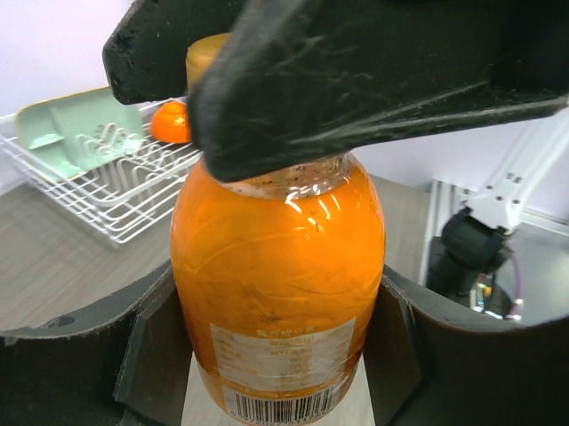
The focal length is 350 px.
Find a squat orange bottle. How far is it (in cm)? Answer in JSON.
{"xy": [279, 250], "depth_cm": 8.2}
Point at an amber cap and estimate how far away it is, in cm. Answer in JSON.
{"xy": [204, 51], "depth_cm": 6.8}
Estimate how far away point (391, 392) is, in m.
0.094
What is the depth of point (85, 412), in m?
0.062
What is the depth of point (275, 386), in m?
0.103
